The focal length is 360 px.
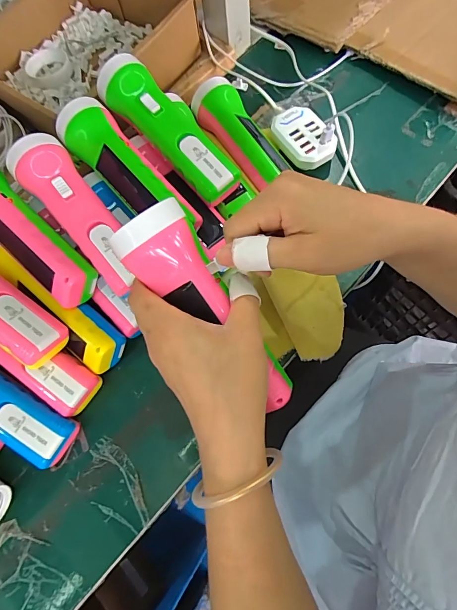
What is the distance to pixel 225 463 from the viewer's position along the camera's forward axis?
8.06 inches

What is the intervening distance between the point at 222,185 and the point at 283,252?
0.142 meters

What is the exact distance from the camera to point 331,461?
16.21 inches

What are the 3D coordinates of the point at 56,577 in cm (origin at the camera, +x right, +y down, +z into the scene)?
(-13.8, 21.9, 29.0)

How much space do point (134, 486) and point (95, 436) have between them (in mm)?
56

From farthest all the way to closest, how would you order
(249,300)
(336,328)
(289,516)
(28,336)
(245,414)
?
1. (289,516)
2. (336,328)
3. (28,336)
4. (249,300)
5. (245,414)

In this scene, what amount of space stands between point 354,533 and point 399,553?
11.7cm

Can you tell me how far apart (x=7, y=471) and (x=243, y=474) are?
237 mm

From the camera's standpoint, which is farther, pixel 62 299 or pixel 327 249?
pixel 62 299

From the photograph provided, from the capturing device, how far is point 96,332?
312 mm

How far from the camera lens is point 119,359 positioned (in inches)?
13.36

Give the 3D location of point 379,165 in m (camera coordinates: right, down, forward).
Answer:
(0.166, -0.153, 0.395)

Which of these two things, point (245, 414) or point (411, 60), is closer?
point (245, 414)

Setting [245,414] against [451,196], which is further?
[451,196]

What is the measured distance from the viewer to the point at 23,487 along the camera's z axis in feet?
1.021

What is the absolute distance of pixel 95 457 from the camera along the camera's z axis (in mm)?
318

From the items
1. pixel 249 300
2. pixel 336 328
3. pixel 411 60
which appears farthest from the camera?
pixel 411 60

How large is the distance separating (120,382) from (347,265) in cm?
23.2

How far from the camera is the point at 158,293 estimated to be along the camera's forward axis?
0.776ft

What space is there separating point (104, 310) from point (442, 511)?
293 mm

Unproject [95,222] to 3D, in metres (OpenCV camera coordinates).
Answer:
(-0.115, -0.071, 0.311)

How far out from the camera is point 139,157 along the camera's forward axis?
0.329 meters

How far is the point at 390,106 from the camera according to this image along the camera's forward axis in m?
0.424
